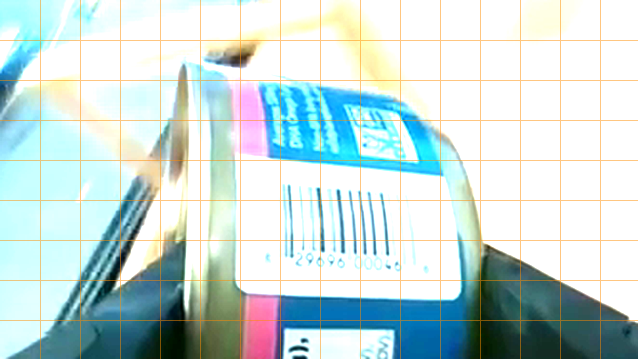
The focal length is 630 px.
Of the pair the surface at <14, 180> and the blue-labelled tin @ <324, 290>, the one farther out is the surface at <14, 180>.
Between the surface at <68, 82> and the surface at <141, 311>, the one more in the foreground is the surface at <141, 311>.
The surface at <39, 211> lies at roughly 211 cm from the camera.
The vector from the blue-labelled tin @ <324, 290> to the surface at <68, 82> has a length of 37 cm.
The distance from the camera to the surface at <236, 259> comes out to 8 cm.
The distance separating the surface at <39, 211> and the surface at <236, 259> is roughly 225 cm.
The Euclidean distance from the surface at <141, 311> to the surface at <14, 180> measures 251 cm.
